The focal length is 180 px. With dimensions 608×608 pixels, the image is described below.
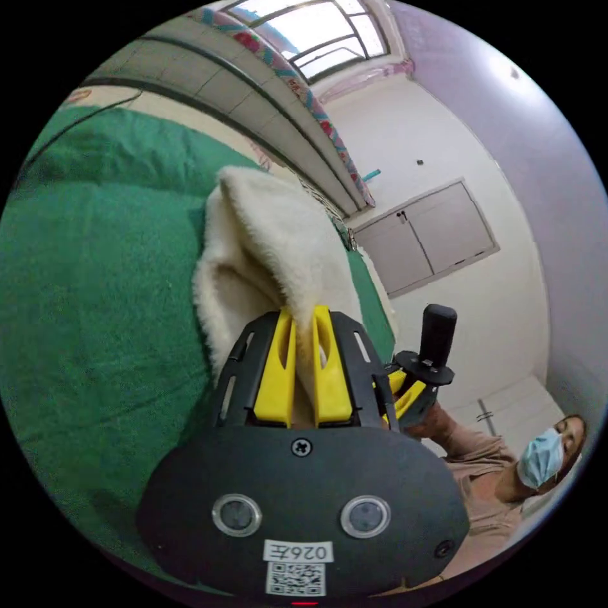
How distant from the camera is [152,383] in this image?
99 millimetres

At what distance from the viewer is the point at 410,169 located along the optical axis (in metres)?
1.94

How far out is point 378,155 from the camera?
6.919 feet

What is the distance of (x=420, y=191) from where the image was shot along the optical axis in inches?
76.98

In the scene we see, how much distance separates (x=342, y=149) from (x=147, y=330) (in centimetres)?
164.5

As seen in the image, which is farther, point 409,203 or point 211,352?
point 409,203

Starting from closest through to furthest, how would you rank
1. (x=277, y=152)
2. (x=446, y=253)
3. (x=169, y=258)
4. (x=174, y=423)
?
(x=174, y=423), (x=169, y=258), (x=277, y=152), (x=446, y=253)

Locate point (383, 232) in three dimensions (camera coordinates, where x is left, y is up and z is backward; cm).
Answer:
(-114.0, 103.4, -233.6)

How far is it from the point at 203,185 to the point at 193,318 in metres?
0.21

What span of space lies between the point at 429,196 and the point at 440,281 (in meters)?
1.21

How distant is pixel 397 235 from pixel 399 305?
99.5cm

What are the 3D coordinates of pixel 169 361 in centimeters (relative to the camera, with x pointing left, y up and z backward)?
(10.9, -4.5, -11.7)

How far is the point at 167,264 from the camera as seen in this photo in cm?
14.3

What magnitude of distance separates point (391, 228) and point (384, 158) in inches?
46.47

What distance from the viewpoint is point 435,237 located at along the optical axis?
6.521ft

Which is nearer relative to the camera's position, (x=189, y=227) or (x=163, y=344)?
(x=163, y=344)

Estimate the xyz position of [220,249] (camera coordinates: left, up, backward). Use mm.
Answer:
(88, 58, -173)

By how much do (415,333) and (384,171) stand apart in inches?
96.32

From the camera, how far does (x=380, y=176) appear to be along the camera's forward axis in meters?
2.18

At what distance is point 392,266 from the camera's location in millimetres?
2355

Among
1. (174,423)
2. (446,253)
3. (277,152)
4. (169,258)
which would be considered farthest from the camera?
(446,253)

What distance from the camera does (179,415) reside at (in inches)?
4.13
